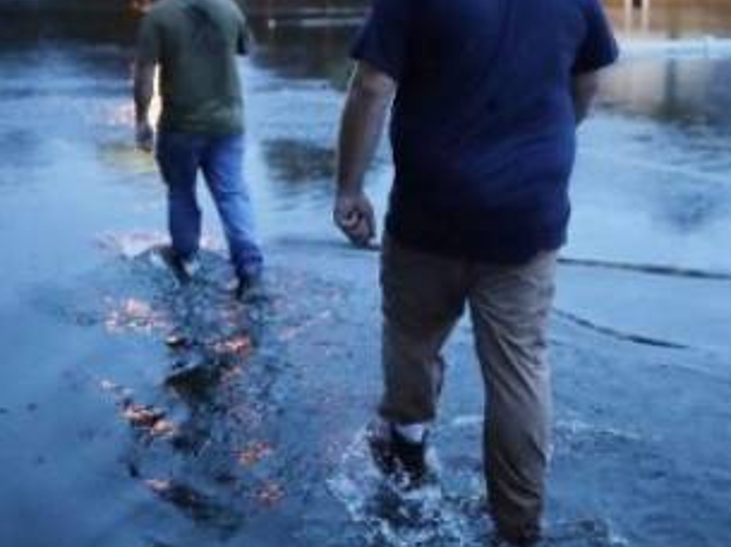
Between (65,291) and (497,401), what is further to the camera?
(65,291)

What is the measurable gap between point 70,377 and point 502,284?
8.52ft

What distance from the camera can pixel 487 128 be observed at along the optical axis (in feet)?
9.54

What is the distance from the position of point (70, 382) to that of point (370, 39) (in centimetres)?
270

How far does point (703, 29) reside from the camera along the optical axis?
3021 cm

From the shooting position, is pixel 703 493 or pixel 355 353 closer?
pixel 703 493

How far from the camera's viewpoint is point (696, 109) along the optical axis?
45.5ft

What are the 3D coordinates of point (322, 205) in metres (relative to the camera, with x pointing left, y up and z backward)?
(0.35, 0.57, -8.69)

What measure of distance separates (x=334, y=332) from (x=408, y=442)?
6.47 ft

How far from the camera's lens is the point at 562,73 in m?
2.96

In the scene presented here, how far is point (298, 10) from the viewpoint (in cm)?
4478

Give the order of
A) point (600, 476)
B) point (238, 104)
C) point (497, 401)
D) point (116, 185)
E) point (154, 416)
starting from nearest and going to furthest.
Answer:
point (497, 401)
point (600, 476)
point (154, 416)
point (238, 104)
point (116, 185)

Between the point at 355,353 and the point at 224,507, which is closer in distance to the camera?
the point at 224,507

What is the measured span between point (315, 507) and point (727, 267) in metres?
3.96

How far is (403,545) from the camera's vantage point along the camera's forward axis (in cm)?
331

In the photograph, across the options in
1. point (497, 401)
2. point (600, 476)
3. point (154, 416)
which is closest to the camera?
point (497, 401)

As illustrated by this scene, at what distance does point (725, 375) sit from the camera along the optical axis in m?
4.71

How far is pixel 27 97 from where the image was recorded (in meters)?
16.3

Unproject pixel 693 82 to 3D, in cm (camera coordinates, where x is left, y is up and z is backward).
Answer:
(-550, 320, -1697)

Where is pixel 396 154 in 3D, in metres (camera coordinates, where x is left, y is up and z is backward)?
(-0.10, 0.36, -3.10)

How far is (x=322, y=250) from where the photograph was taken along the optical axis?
7.27 meters

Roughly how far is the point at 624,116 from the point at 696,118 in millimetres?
926

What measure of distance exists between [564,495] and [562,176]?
1224mm
